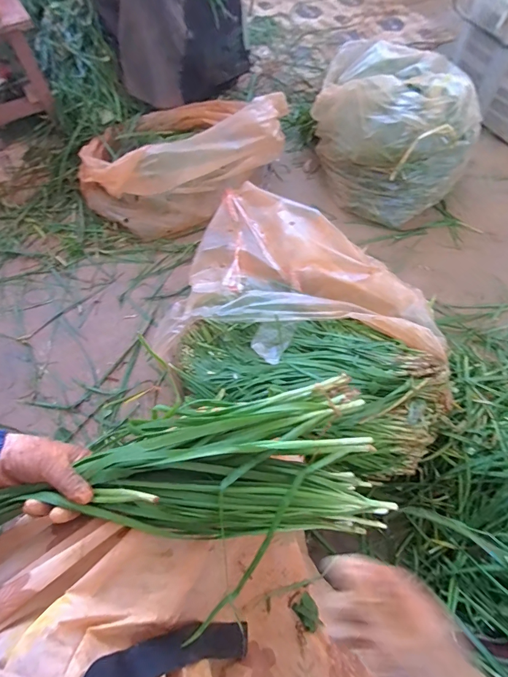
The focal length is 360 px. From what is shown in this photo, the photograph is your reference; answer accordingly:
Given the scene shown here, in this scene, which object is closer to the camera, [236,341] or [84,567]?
[84,567]

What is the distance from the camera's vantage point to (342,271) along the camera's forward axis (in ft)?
2.773

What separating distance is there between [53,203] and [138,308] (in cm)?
46.5

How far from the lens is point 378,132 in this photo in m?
0.939

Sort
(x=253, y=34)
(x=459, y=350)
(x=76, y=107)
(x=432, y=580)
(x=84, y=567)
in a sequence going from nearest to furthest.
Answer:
1. (x=84, y=567)
2. (x=432, y=580)
3. (x=459, y=350)
4. (x=76, y=107)
5. (x=253, y=34)

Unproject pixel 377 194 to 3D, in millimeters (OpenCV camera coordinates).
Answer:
(354, -414, 1045)

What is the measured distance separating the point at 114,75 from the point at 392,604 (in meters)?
1.387

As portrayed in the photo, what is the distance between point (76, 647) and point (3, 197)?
120.6 cm

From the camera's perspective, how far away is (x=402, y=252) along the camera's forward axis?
1.035m

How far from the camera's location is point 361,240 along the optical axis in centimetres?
105.9

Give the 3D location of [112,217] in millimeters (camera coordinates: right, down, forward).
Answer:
(-416, -356, 1068)

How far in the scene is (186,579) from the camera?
35.5 cm

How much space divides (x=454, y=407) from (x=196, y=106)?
112.0cm

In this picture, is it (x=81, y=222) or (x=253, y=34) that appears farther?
(x=253, y=34)

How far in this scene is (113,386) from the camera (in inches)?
34.89

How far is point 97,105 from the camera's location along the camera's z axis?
1.091m

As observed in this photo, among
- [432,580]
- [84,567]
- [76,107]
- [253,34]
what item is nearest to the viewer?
[84,567]

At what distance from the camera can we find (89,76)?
1078 mm

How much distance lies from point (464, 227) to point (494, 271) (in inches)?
6.26

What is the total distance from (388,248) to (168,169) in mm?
654

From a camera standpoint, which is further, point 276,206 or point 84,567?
point 276,206

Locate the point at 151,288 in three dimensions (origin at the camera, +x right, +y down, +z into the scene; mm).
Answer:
(-284, -138, 1005)

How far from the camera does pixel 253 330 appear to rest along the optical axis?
842 mm
